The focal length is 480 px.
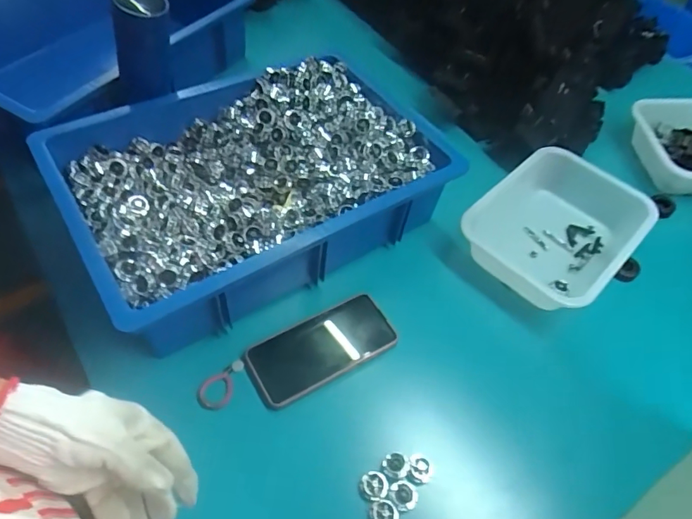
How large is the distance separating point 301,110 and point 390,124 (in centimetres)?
13.1

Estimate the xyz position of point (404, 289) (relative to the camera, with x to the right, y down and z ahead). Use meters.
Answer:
(0.081, 0.042, 0.668)

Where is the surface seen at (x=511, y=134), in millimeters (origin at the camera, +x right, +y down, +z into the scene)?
(288, -218, 839)

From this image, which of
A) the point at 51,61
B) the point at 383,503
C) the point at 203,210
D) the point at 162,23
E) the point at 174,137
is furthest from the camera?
the point at 51,61

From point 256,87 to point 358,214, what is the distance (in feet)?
0.956

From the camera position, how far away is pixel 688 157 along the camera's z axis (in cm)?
93.8

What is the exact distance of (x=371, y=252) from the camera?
0.668 meters

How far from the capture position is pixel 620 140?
3.135 feet

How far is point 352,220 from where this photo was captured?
0.555 meters

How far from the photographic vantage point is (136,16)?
2.009 feet

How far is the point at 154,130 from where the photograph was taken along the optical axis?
26.72 inches

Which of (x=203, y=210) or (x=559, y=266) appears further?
(x=559, y=266)

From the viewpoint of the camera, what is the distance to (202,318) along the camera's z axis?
0.559 metres

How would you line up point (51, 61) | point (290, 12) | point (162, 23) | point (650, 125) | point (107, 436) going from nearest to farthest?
point (107, 436)
point (162, 23)
point (51, 61)
point (650, 125)
point (290, 12)

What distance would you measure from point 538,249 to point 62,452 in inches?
25.21

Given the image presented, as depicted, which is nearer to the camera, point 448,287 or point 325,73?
point 448,287

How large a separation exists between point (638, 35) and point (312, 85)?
939 millimetres

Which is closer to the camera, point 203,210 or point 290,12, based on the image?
point 203,210

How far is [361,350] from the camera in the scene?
56.9cm

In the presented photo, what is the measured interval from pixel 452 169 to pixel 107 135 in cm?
46.4

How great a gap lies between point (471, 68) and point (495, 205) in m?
0.302

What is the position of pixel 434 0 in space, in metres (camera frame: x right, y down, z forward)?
(0.188, -0.549, 1.022)

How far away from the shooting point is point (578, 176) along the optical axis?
0.772m
